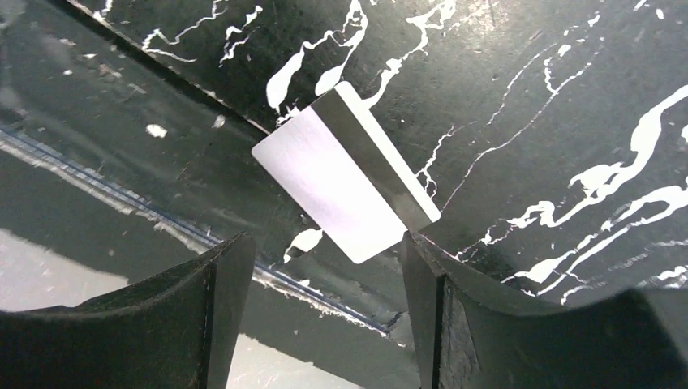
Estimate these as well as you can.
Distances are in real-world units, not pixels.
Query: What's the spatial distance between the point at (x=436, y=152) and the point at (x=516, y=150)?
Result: About 3.8 centimeters.
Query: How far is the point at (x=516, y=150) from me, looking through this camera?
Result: About 16.5 centimeters.
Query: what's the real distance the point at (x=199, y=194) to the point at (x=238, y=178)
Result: About 2.2 centimeters.
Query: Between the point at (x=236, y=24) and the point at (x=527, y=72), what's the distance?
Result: About 11.9 centimeters.
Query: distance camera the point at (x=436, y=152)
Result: About 16.4 centimeters.
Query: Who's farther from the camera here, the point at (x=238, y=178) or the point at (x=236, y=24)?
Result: The point at (x=238, y=178).
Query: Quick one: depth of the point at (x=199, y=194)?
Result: About 17.2 centimeters.
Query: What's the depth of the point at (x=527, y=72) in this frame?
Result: About 14.6 centimeters.
